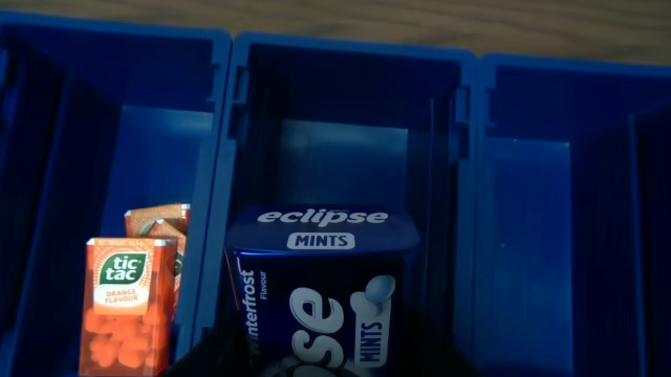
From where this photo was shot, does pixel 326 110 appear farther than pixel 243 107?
Yes

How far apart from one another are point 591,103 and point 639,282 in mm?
88

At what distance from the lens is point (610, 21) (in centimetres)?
24.1

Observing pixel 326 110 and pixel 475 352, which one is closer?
pixel 475 352

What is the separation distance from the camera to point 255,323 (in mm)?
66

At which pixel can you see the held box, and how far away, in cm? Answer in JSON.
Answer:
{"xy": [129, 298], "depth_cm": 15.3}

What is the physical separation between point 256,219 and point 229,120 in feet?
0.233

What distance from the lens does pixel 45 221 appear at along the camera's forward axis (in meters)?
0.150

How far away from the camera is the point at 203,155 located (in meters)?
0.125

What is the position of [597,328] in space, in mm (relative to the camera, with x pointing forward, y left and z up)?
(184, -142, -74)

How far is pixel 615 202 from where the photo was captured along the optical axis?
0.585ft

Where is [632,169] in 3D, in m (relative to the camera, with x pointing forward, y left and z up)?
(0.170, -0.149, 0.011)

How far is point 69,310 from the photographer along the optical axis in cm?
16.7

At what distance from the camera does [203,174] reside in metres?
0.124

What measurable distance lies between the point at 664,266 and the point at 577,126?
8.1 centimetres

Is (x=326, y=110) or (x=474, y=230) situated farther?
(x=326, y=110)

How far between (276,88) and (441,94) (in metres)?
0.081

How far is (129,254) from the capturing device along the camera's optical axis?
0.508 ft
